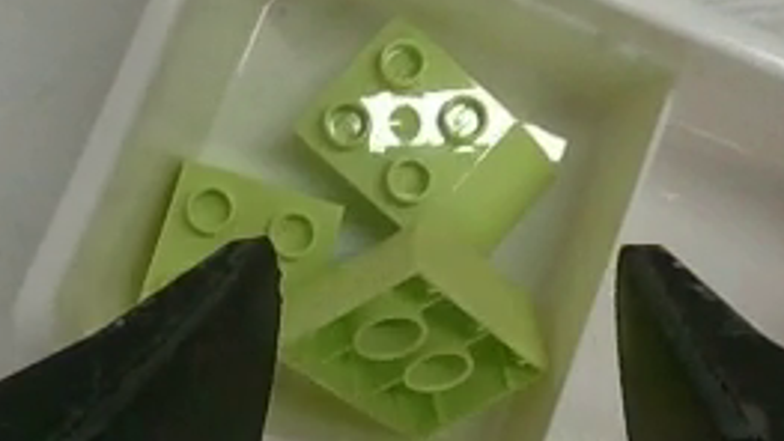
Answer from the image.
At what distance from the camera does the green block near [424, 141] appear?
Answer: The camera is 225 millimetres from the green block near [424, 141].
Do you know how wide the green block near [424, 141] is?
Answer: My estimate is 31 millimetres.
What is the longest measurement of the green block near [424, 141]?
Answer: Around 45 millimetres, longest side.
